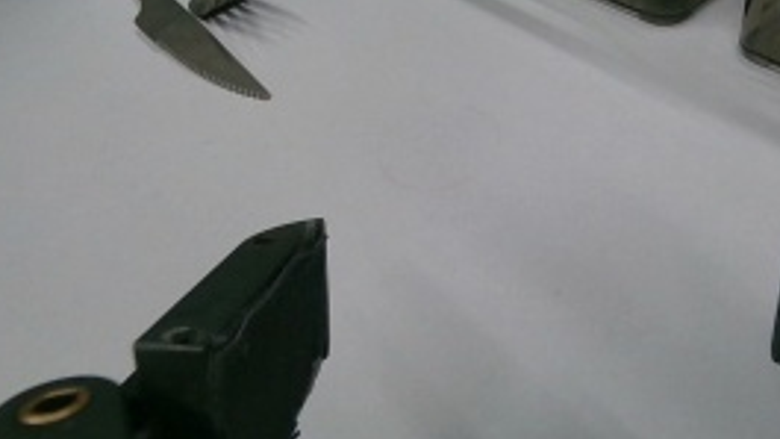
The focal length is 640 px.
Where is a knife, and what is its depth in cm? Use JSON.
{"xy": [166, 22], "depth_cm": 27.7}
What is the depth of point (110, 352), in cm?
16.6
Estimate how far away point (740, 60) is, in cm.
21.0
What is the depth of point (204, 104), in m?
0.235
